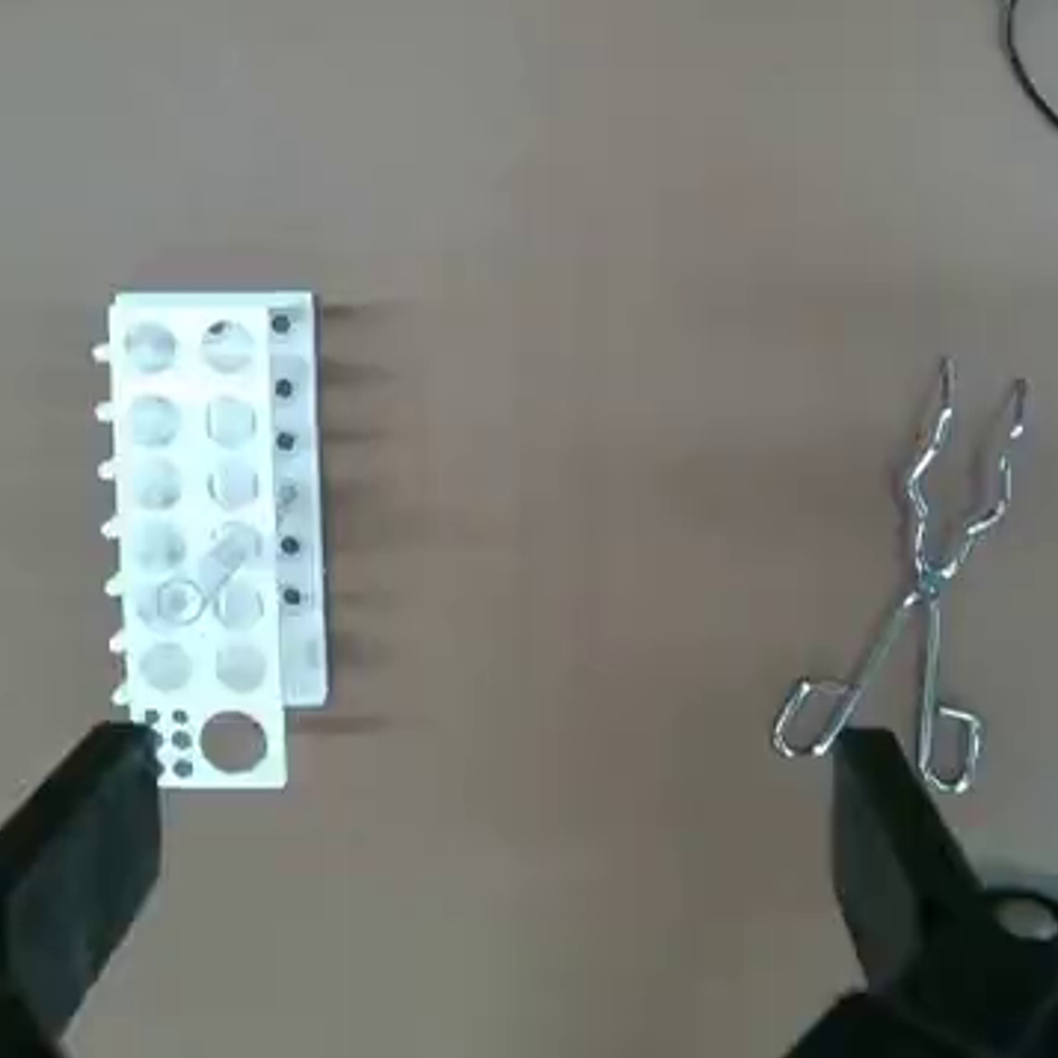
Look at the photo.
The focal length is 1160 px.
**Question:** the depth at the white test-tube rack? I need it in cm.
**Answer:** 50.7cm

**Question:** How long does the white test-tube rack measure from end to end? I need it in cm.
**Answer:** 22.4cm

